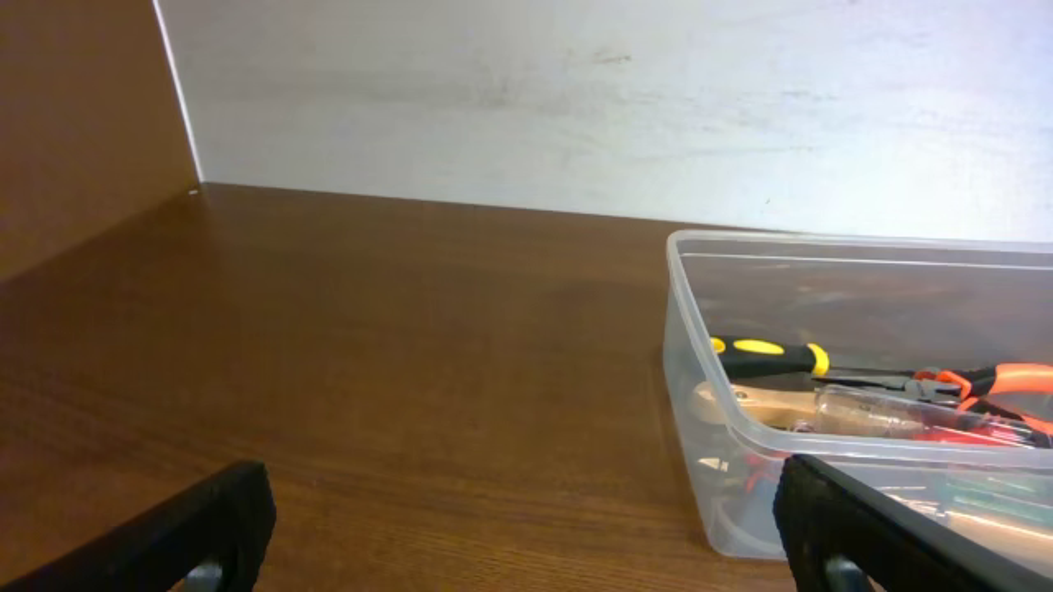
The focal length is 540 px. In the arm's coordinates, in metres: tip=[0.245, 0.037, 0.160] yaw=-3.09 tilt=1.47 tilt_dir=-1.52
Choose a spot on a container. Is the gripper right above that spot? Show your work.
Container: pixel (915, 303)
Where the gripper would land: below the image
Gap right in the image ≈ 0.284 m
Gap up in the image ≈ 0.265 m
Image right, in the arm's axes = (cos(yaw), sin(yaw)) = (cos(-3.09), sin(-3.09)) = (-0.999, -0.052)
Image up, in the arm's axes = (-sin(yaw), cos(yaw)) = (0.052, -0.999)
Move = gap right × image right + gap up × image up = 0.284 × (-0.999, -0.052) + 0.265 × (0.052, -0.999) = (-0.270, -0.280) m
Target = tip + move = (0.245, 0.037) + (-0.270, -0.280) = (-0.025, -0.243) m
Length of the move = √((-0.270)² + (-0.280)²) = 0.389 m
Lined up (within 0.02 m)? 0.389 ≥ 0.02, so no
